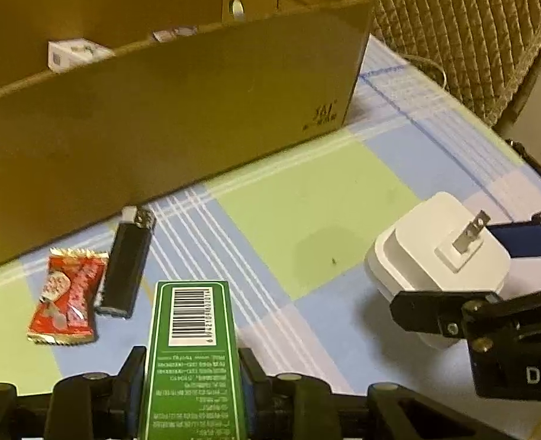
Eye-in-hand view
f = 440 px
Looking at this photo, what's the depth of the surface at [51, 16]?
13.7 inches.
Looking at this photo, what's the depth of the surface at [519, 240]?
7.9 inches.
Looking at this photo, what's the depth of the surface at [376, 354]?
10.3 inches.
